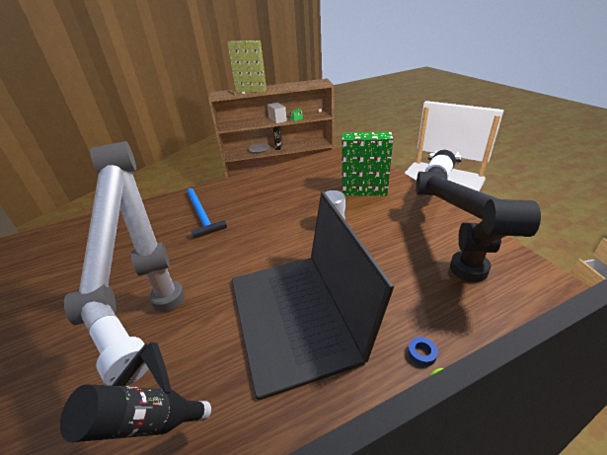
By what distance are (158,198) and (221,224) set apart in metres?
0.367

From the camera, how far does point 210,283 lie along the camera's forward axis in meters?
0.908

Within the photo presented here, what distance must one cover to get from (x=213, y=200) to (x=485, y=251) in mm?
897

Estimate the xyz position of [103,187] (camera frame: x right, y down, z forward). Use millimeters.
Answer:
(-393, -79, 661)

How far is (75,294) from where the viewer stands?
624 mm

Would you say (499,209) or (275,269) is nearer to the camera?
(499,209)

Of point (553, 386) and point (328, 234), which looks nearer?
point (553, 386)

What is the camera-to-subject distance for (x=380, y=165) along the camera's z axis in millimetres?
1135

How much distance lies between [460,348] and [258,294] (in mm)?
471

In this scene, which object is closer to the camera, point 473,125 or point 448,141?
point 473,125

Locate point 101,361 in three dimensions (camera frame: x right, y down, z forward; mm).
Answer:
(-313, 208, 521)

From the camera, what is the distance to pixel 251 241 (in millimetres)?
1045

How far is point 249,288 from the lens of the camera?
34.20 inches

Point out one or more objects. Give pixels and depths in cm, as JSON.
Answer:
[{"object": "laptop", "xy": [313, 309], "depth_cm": 80.1}, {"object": "bottle", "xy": [125, 413], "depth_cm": 41.6}, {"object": "box", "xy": [366, 163], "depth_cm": 113.6}]

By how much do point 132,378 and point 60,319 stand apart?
1.429 feet

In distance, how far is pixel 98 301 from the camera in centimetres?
62.1

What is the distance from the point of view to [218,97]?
2.238 metres

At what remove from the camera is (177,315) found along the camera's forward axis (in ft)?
2.717
